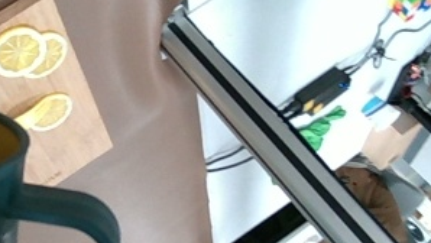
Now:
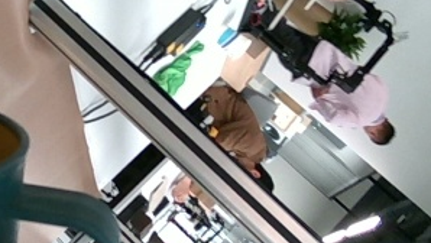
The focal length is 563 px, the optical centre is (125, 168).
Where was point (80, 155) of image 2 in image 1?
[198, 207]
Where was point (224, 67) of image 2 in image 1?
[367, 140]
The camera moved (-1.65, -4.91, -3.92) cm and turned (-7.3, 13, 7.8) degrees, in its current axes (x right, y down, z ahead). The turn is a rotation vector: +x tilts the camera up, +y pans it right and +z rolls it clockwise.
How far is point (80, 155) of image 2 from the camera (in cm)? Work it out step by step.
Same point in image 1: (198, 207)
Lens distortion: small
Without the rotation = (198, 207) rotated by (7.3, -13, -7.8) degrees = (70, 134)
Parallax in y = 134 − 155 = -21 px
Pixels from centre = 134 − 168 = -34 px
Depth = (focal length × move down − pixels from centre × move ahead) / parallax = (563 × (-4.91) − (-34) × (-3.92)) / (-21) = (-2764.33 − 133.28) / (-21) = -2897.61 / (-21) = 138.0 cm
